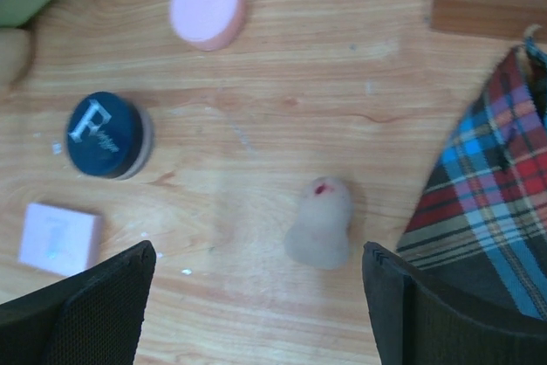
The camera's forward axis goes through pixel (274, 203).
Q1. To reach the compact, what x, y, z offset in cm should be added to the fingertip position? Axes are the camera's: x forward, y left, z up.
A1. (12.1, 11.1, 7.5)

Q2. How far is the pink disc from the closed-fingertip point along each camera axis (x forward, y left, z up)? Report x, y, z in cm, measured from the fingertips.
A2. (11.1, 4.1, 14.9)

